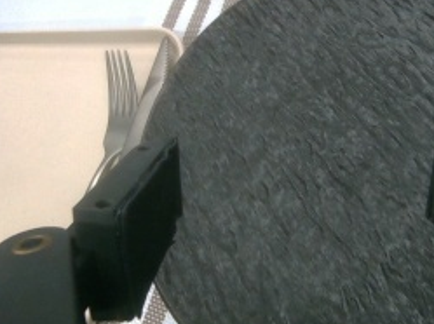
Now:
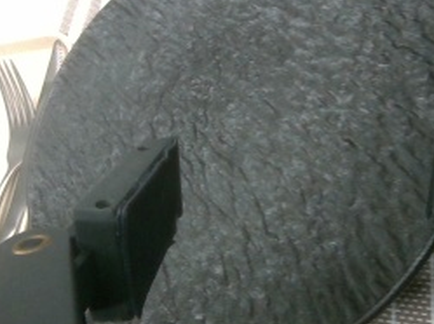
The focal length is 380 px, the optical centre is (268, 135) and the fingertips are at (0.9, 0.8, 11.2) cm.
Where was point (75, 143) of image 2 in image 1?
[184, 143]
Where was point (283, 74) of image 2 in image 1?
[411, 109]
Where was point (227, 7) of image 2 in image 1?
[352, 32]
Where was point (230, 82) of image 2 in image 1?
[352, 108]
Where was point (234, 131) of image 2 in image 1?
[354, 158]
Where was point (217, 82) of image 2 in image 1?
[337, 106]
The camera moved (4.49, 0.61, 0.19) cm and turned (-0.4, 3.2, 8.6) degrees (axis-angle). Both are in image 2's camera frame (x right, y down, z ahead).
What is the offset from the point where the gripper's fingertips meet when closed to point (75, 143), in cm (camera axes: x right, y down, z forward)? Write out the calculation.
Same point in image 1: (184, 143)
Lens distortion: small
With the camera's turn undone = (184, 143) rotated by (0.4, -3.2, -8.6) degrees = (164, 155)
Parallax in x = 164 - 75 = 89 px
Pixels from centre = 164 - 268 = -104 px
Depth = (focal length · move right - pixels from centre · move ahead) / parallax = (380 · 4.49 - (-104) · 0.19) / 89 = (1706.2 - (-19.76)) / 89 = 1725.96 / 89 = 19.4 cm
Right of the camera = (x - centre x) · depth / focal length = (75 - 268) · 19.4 / 380 = -9.9 cm
Down from the camera = (y - centre y) · depth / focal length = (143 - 135) · 19.4 / 380 = 0.4 cm
Offset = (right, down, depth) - fingertips = (-9.9, 0.4, 19.4) - (0.9, 0.8, 11.2) = (-10.8, -0.4, 8.2) cm
Is that point where the fingertips would close? no
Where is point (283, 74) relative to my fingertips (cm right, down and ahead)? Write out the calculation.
Same point in image 1: (411, 109)
Lens distortion: small
With the camera's turn undone = (411, 109) rotated by (0.4, -3.2, -8.6) degrees = (382, 88)
Parallax in x = 382 - 283 = 99 px
Pixels from centre = 382 - 268 = 114 px
Depth = (focal length · move right - pixels from centre · move ahead) / parallax = (380 · 4.49 - 114 · 0.19) / 99 = (1706.2 - 21.66) / 99 = 1684.54 / 99 = 17.0 cm
Right of the camera = (x - centre x) · depth / focal length = (283 - 268) · 17.0 / 380 = 0.7 cm
Down from the camera = (y - centre y) · depth / focal length = (74 - 135) · 17.0 / 380 = -2.7 cm
Offset = (right, down, depth) - fingertips = (0.7, -2.7, 17.0) - (0.9, 0.8, 11.2) = (-0.2, -3.5, 5.8) cm
Is that point where the fingertips would close? no
